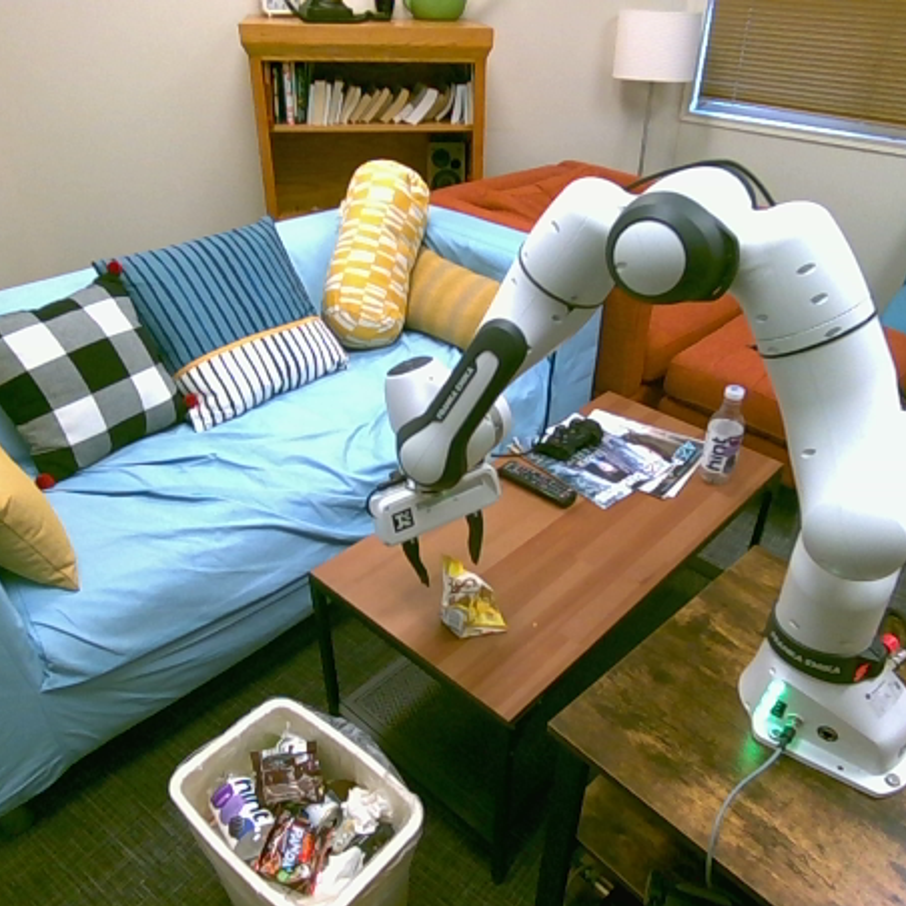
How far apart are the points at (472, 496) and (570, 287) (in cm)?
42.6
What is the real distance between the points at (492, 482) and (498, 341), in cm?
35.0
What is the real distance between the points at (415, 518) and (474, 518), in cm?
10.3
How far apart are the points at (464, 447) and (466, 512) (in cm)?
25.3
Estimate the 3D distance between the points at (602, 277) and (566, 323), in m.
0.067
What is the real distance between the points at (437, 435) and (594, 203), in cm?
32.1
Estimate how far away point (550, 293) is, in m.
0.866
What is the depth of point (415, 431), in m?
0.980
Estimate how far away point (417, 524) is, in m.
1.168
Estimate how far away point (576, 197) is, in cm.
81.7
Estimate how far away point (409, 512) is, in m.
1.158
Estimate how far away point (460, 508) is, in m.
1.193
